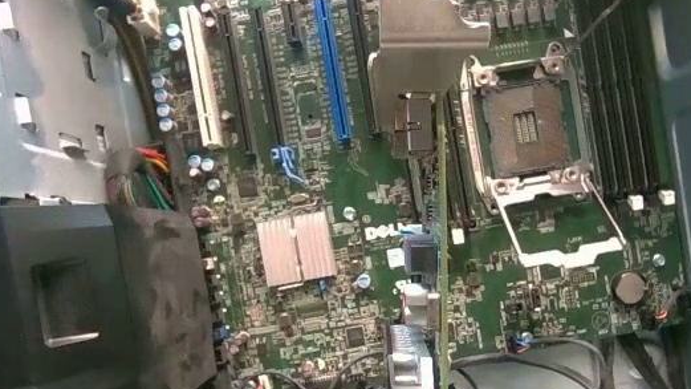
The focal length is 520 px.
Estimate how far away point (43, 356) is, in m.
0.19
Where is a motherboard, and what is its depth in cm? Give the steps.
Pixel: (312, 205)
Edges: (174, 177), (658, 104)
Size in the image = √((658 - 174)² + (177 - 104)²) = 489 px
Real size ≈ 31.1 cm
Distance from the camera = focal length × real size / size in the image = 520 × 31.1 / 489 = 33.1 cm
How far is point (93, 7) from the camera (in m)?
0.29
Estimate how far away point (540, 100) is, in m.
0.34
